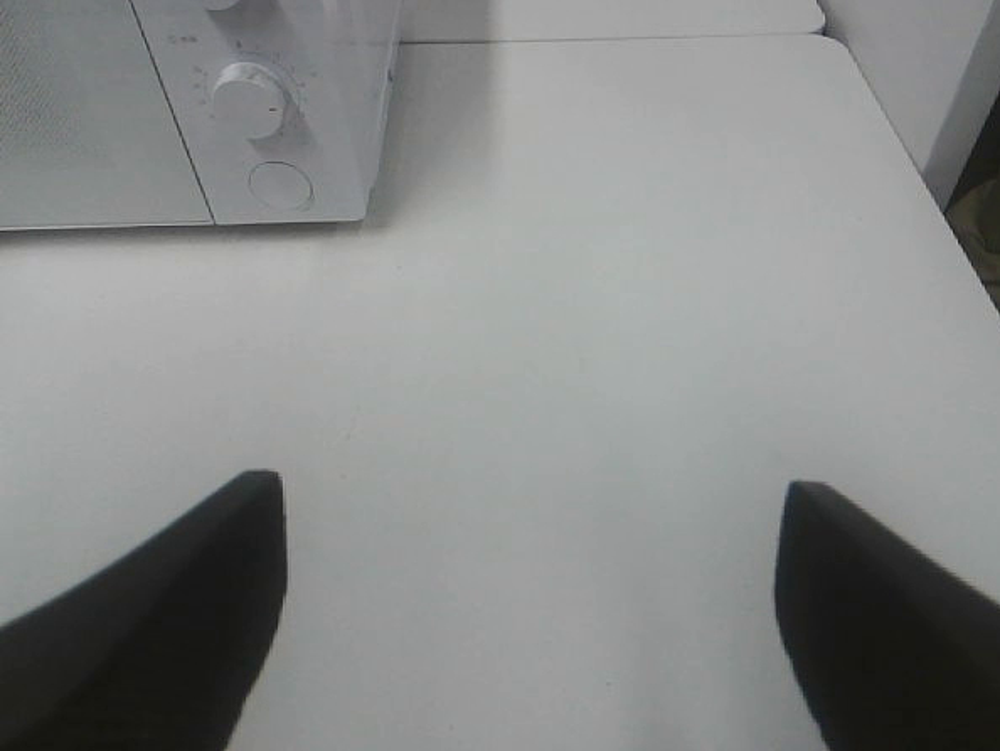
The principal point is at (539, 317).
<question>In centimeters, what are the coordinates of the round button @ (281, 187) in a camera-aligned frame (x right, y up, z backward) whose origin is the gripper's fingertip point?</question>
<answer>[-15.2, 10.7, -37.9]</answer>
